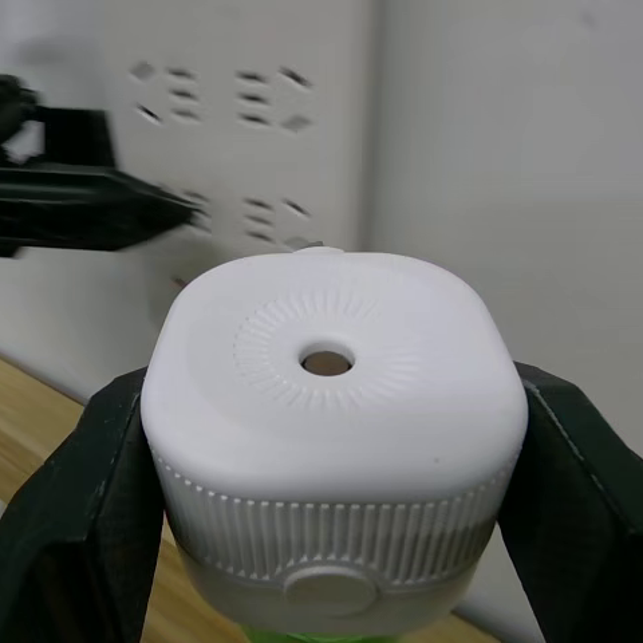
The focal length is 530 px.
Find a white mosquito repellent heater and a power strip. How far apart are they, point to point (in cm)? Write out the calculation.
White mosquito repellent heater: pixel (334, 401), depth ~ 7.1 cm
Power strip: pixel (239, 97), depth ~ 16.6 cm
Gap in the image plane ~ 8.4 cm
Depth gap = 16.6 - 7.1 = 9.5 cm
Distance = sqrt(gap in the image plane**2 + depth gap**2) = sqrt(8.4**2 + 9.5**2) = 12.7 cm
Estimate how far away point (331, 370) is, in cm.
8.4
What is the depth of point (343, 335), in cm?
8.3
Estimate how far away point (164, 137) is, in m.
0.189
